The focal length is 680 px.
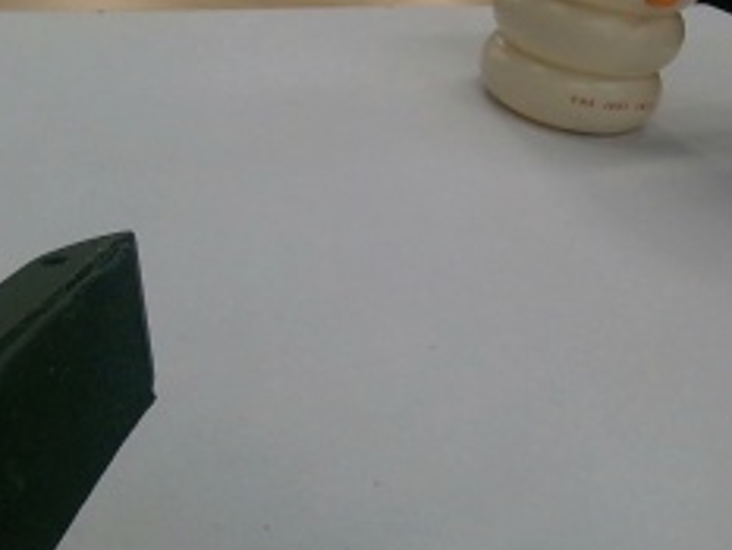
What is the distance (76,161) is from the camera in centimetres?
26.3

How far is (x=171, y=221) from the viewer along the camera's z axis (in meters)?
0.241

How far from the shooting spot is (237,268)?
225mm

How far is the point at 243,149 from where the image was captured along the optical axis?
289 mm

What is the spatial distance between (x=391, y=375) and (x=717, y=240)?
6.85 inches

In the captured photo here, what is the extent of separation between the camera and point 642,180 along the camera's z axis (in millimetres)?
320

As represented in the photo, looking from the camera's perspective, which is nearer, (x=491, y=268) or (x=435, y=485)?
(x=435, y=485)

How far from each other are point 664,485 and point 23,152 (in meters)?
0.247

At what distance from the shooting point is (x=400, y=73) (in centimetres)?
38.4

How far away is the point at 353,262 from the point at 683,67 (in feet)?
1.203

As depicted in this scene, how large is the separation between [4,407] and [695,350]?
21.4cm

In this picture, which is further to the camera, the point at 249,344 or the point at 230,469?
the point at 249,344

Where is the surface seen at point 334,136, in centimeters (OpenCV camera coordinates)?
(-1.4, -6.3, 31.0)

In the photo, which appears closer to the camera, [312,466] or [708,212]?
[312,466]

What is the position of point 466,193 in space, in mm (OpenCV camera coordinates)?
(43, -35, 285)

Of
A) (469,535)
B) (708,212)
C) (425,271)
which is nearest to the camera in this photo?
(469,535)

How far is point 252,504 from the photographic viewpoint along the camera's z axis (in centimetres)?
15.9

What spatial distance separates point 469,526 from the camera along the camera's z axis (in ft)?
0.527

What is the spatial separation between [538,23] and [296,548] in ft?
0.895

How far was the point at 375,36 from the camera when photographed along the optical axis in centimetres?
43.3

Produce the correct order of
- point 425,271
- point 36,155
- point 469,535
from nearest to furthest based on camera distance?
point 469,535
point 425,271
point 36,155

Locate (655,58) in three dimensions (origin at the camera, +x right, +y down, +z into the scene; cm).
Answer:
(14.5, -10.9, 32.7)

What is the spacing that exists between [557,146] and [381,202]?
0.388 ft
